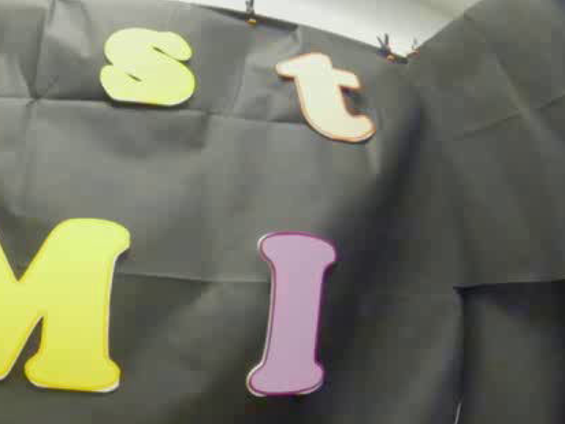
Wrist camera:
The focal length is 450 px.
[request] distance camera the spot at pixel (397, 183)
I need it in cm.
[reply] The spot at pixel (397, 183) is at a depth of 102 centimetres.
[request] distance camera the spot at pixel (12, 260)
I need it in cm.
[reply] The spot at pixel (12, 260) is at a depth of 61 centimetres.
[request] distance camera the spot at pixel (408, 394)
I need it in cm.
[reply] The spot at pixel (408, 394) is at a depth of 82 centimetres.
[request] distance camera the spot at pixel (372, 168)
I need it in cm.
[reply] The spot at pixel (372, 168) is at a depth of 100 centimetres.
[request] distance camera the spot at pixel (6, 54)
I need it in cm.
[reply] The spot at pixel (6, 54) is at a depth of 81 centimetres.
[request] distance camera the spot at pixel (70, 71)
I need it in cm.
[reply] The spot at pixel (70, 71) is at a depth of 85 centimetres.
